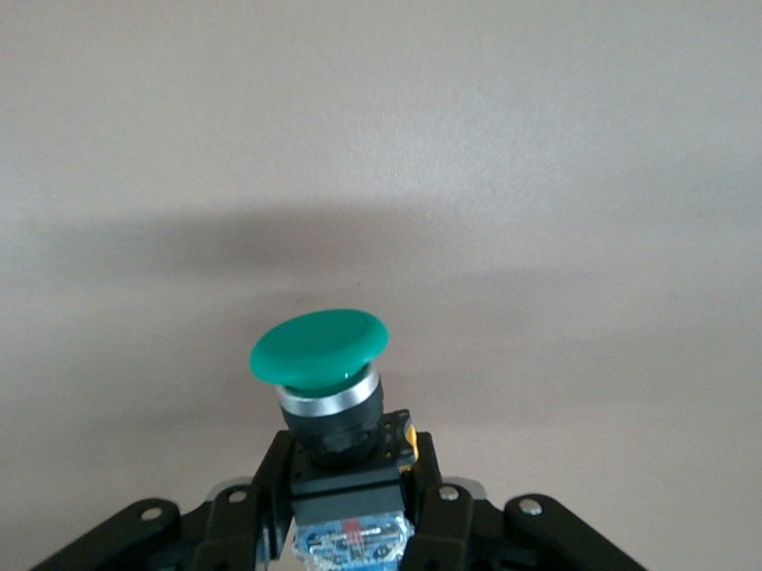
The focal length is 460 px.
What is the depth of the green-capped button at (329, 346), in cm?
12.6
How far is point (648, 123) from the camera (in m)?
0.211
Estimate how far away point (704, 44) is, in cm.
20.5
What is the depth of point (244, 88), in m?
0.206
